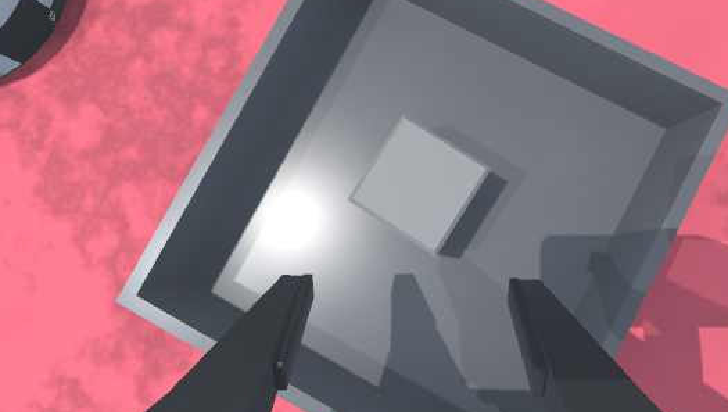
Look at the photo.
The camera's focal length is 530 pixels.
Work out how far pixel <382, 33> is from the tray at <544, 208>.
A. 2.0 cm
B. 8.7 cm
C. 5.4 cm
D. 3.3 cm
B. 8.7 cm
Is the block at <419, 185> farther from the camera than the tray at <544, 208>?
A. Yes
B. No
B. No
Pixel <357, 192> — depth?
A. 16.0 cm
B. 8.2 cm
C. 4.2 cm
A. 16.0 cm
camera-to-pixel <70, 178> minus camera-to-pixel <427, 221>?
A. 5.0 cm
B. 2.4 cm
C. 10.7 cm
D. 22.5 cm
A. 5.0 cm
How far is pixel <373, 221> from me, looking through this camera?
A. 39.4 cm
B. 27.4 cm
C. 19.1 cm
C. 19.1 cm
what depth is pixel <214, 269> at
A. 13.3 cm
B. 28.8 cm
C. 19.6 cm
C. 19.6 cm
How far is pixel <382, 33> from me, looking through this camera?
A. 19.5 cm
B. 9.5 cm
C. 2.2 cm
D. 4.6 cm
A. 19.5 cm
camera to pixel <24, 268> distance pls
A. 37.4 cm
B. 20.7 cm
B. 20.7 cm
